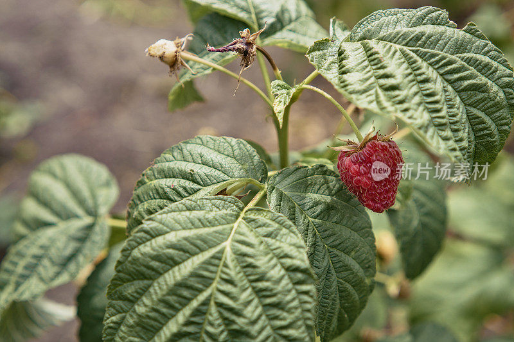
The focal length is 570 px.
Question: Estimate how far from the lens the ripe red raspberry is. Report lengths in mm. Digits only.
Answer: 160

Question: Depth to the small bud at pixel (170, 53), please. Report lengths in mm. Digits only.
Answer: 169

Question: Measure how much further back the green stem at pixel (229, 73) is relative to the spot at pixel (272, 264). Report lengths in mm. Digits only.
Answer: 37

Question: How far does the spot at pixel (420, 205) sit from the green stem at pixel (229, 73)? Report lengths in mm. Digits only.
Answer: 98

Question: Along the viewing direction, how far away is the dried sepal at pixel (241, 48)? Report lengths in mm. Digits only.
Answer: 161

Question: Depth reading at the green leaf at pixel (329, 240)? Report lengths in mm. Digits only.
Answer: 161

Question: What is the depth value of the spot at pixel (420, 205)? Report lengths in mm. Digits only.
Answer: 227

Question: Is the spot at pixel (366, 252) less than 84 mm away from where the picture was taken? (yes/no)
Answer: no

